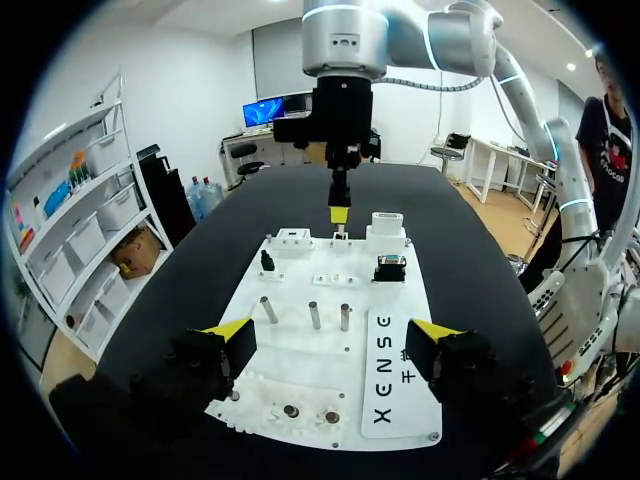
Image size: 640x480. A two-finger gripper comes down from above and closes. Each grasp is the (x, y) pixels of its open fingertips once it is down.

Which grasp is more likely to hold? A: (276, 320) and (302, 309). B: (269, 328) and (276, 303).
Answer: B

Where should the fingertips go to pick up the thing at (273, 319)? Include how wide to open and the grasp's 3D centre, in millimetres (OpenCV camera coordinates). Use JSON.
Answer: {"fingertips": [[258, 320], [283, 310]], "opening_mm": 33, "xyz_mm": [-67, 81, 224]}

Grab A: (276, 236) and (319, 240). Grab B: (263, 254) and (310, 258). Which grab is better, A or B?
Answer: A

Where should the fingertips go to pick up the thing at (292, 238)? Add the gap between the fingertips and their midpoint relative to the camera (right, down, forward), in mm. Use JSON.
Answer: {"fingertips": [[267, 244], [320, 246]], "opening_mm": 89, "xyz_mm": [-59, 1, 337]}

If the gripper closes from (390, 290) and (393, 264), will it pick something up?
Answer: Yes

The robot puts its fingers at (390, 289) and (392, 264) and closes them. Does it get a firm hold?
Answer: Yes

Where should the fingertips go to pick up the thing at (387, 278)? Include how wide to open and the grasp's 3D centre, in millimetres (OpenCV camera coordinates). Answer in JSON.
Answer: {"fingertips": [[363, 272], [414, 278]], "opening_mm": 67, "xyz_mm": [75, 40, 258]}

